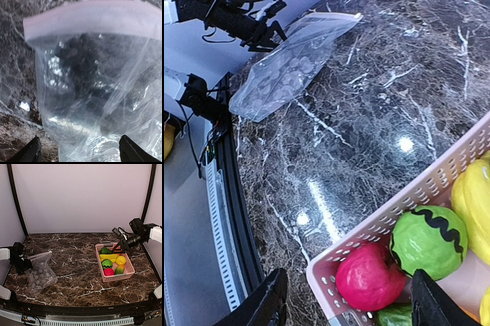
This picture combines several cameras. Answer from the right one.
**Current distance from fingertips to the dark-striped green melon at pixel [429, 241]?**
12.0 centimetres

**Please say if the red-pink fruit at pixel [368, 276] is on the left or right of the tool.**
right

**if the hand moves 4 centimetres straight ahead, does it still fall short of the red-pink fruit at pixel [368, 276]
(Y/N)**
Y

